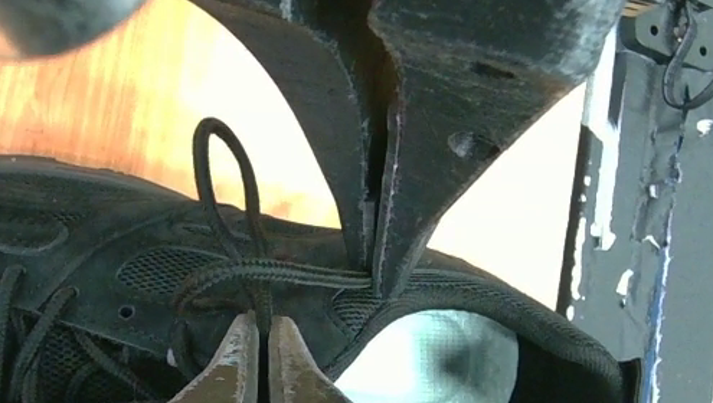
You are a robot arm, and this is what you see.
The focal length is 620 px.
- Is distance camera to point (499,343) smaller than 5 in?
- nope
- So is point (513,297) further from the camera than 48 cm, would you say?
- nope
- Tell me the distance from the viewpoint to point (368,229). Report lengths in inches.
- approx. 5.6 in
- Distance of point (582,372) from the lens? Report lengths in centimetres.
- approx. 19.5 cm
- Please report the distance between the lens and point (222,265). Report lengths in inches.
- approx. 6.5 in
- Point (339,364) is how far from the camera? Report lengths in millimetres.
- approx. 158 mm
